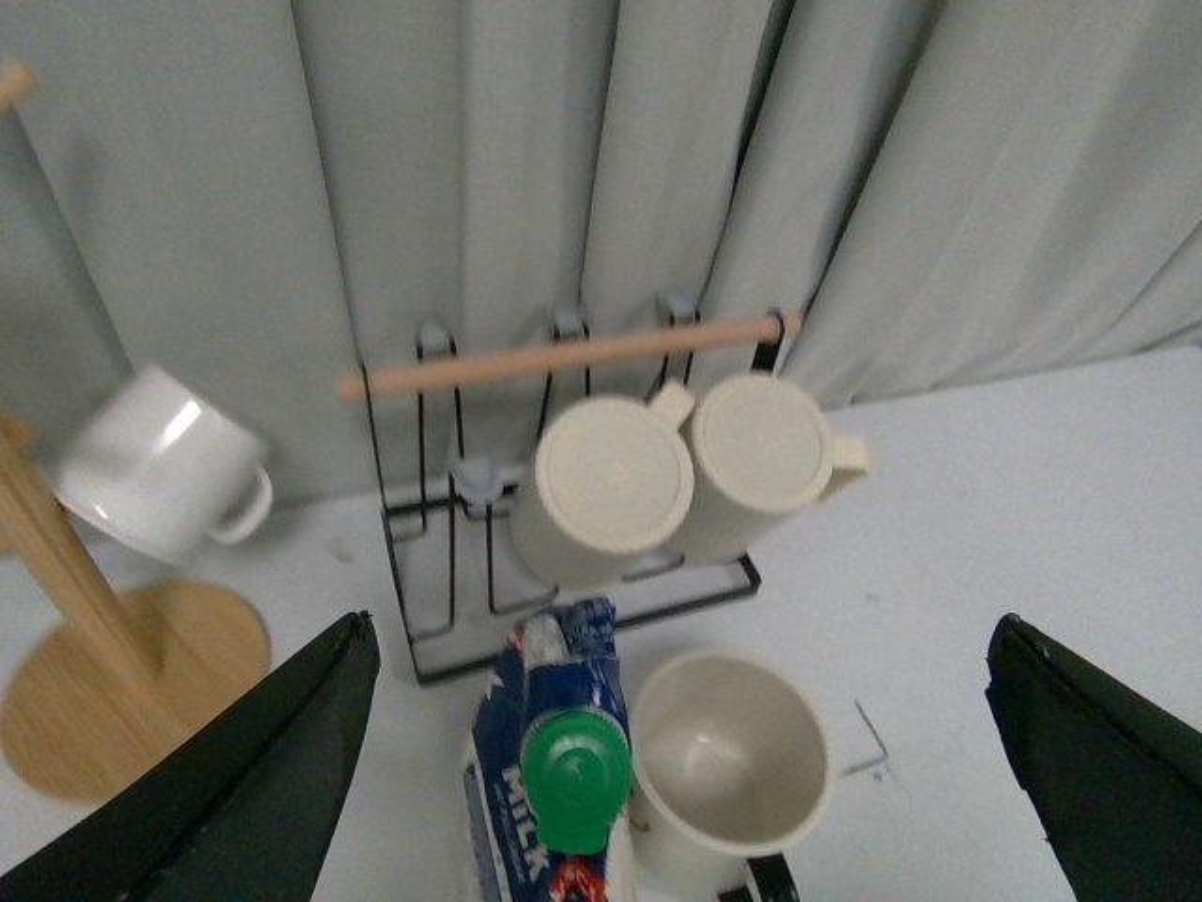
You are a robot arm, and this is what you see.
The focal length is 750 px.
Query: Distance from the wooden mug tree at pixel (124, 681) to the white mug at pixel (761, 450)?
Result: 13.6 in
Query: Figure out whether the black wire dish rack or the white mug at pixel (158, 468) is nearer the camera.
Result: the white mug
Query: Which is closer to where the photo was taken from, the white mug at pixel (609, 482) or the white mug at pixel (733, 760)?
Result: the white mug at pixel (609, 482)
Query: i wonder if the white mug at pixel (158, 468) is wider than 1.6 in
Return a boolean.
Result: true
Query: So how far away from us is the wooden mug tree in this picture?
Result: 15.0 in
